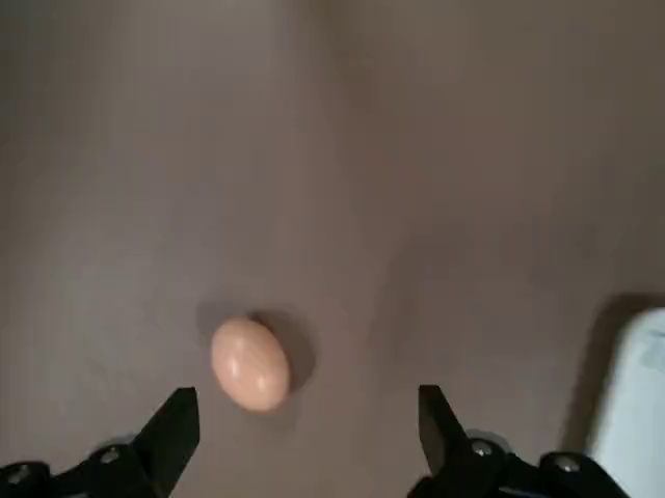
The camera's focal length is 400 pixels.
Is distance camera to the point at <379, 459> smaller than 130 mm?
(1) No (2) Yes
1
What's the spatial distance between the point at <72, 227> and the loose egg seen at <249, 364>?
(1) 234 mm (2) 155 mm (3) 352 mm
2
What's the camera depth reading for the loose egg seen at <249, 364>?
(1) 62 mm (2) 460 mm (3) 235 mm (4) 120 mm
3
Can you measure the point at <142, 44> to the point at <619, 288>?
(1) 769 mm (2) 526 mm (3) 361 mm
3
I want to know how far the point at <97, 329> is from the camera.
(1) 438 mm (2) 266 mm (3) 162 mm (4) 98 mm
2
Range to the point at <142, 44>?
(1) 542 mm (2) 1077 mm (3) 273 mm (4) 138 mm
3
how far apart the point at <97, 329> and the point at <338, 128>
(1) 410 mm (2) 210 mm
2
